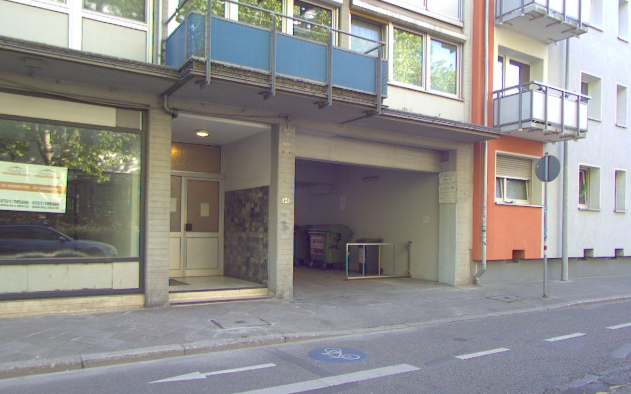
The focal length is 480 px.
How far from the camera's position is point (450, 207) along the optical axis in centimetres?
1250

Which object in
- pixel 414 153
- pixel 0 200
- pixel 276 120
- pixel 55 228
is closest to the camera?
pixel 0 200

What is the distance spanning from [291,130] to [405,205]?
5566 mm

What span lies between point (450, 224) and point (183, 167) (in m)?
6.83

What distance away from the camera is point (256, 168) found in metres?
10.1

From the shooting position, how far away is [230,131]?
10.4m

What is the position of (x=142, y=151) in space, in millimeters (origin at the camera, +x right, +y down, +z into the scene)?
(-2978, -752, 8017)

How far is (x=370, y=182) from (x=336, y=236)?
1.97 meters

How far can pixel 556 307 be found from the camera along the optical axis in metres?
9.90

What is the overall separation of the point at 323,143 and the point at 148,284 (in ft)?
16.3

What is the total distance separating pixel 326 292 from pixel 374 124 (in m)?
3.77

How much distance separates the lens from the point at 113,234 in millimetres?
9412

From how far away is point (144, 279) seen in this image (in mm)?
7844

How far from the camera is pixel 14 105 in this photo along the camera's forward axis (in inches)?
274

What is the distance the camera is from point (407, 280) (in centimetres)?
1201

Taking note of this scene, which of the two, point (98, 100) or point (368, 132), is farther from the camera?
point (368, 132)

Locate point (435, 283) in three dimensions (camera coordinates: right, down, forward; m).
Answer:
(2.93, 2.06, 11.91)

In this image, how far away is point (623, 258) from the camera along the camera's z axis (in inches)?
685

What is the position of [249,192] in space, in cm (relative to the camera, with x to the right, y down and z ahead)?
(-144, -8, 1022)

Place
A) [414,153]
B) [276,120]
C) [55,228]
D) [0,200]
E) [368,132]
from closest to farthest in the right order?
1. [0,200]
2. [276,120]
3. [368,132]
4. [414,153]
5. [55,228]

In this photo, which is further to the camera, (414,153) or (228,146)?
(414,153)

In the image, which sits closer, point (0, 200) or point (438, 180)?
point (0, 200)

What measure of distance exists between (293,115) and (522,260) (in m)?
8.40
